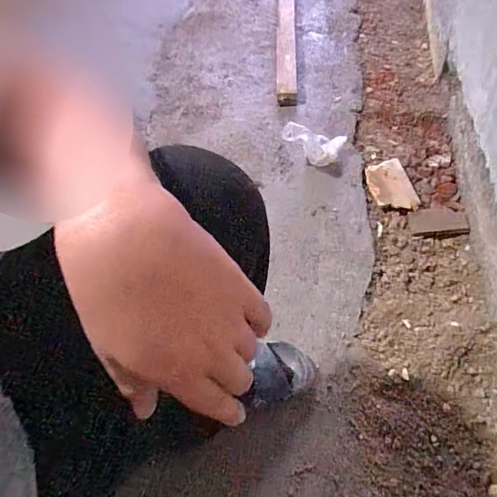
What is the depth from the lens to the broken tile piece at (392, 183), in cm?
107.5
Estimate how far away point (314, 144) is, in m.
1.034
